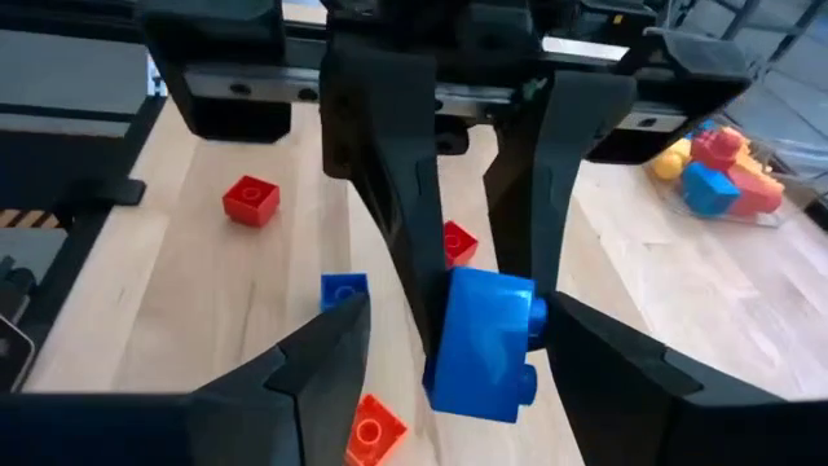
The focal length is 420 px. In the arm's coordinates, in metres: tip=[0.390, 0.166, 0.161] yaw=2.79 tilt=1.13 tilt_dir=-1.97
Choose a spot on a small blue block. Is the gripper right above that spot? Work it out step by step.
Small blue block: at (340, 284)
Going straight down, the gripper lands at: (457, 306)
Gap right in the image ≈ -0.050 m
Gap up in the image ≈ 0.115 m
Image right, in the arm's axes = (cos(yaw), sin(yaw)) = (cos(2.79), sin(2.79)) = (-0.939, 0.344)
Image up, in the arm's axes = (-sin(yaw), cos(yaw)) = (-0.344, -0.939)
Move = gap right · image right + gap up · image up = -0.050 · (-0.939, 0.344) + 0.115 · (-0.344, -0.939) = (0.007, -0.125) m
New position = tip + move = (0.390, 0.166) + (0.007, -0.125) = (0.397, 0.041) m
Distance to move = √(0.007² + (-0.125)²) = 0.125 m
Lined up (within 0.02 m)? 0.125 ≥ 0.02, so no
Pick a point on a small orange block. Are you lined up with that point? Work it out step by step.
Small orange block: at (378, 431)
Going straight down, the gripper lands at: (457, 306)
Gap right in the image ≈ -0.018 m
Gap up in the image ≈ 0.020 m (measured in the arm's xy plane; from this camera angle, the point appears below the landing spot)
Image right, in the arm's axes = (cos(yaw), sin(yaw)) = (cos(2.79), sin(2.79)) = (-0.939, 0.344)
Image up, in the arm's axes = (-sin(yaw), cos(yaw)) = (-0.344, -0.939)
Move = gap right · image right + gap up · image up = -0.018 · (-0.939, 0.344) + 0.020 · (-0.344, -0.939) = (0.010, -0.025) m
New position = tip + move = (0.390, 0.166) + (0.010, -0.025) = (0.400, 0.141) m
Distance to move = √(0.010² + (-0.025)²) = 0.027 m
Lined up (within 0.02 m)? 0.027 ≥ 0.02, so no
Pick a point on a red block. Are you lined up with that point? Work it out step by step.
Red block: at (251, 198)
Going straight down, the gripper lands at: (457, 306)
Gap right in the image ≈ -0.129 m
Gap up in the image ≈ 0.188 m
Image right, in the arm's axes = (cos(yaw), sin(yaw)) = (cos(2.79), sin(2.79)) = (-0.939, 0.344)
Image up, in the arm's axes = (-sin(yaw), cos(yaw)) = (-0.344, -0.939)
Move = gap right · image right + gap up · image up = -0.129 · (-0.939, 0.344) + 0.188 · (-0.344, -0.939) = (0.056, -0.221) m
New position = tip + move = (0.390, 0.166) + (0.056, -0.221) = (0.446, -0.055) m
Distance to move = √(0.056² + (-0.221)²) = 0.228 m
Lined up (within 0.02 m)? 0.228 ≥ 0.02, so no
